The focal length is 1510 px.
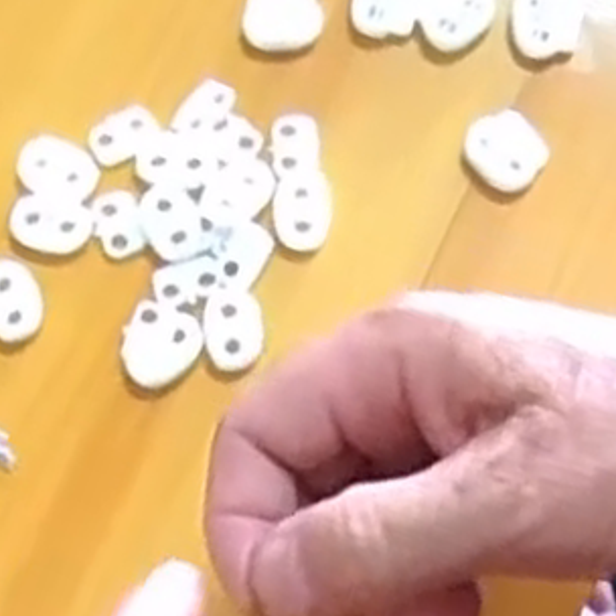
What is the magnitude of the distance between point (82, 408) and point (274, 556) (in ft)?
0.36

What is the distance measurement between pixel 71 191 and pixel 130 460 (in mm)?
79

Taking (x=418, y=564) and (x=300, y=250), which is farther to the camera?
(x=300, y=250)

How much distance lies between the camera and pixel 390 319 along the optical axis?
0.33 meters

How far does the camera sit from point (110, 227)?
42.6 cm

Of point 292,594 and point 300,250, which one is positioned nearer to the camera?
point 292,594

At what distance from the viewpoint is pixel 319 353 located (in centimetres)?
32.9

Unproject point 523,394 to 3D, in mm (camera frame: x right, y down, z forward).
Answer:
(44, 18, 308)

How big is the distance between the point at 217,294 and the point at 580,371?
13.7cm

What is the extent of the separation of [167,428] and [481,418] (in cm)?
12.1

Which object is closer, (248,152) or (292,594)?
(292,594)

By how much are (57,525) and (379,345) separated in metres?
0.12

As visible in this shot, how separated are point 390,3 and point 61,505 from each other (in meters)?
0.17

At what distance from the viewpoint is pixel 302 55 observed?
43.8 cm

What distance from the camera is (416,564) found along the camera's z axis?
0.30 meters

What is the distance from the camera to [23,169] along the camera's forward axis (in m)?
0.43

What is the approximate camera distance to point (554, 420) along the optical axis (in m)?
0.30

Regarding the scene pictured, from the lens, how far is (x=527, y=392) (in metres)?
0.31

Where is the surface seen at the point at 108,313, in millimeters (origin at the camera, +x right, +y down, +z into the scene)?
(-55, 1, 419)

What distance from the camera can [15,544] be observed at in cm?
40.2

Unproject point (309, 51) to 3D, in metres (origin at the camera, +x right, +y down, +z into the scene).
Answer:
(0.000, -0.075, 0.437)
